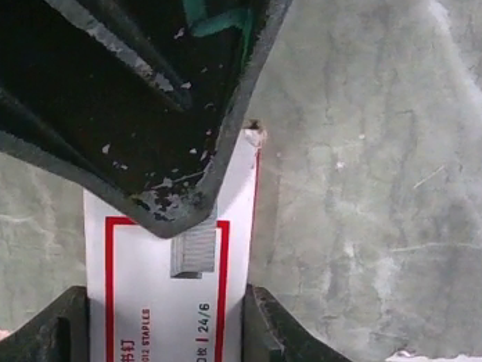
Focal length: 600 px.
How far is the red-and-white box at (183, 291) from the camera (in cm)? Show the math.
Physical span ≈ 3.6 cm
Edges: (88, 285), (244, 295)
Apparent span = √((244 - 88)² + (295 - 285)²) = 156 px
Depth = focal length · physical span / apparent span = 600 · 3.6 / 156 = 13.8 cm
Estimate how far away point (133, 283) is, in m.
0.136
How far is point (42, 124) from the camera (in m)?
0.092
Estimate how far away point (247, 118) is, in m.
0.140
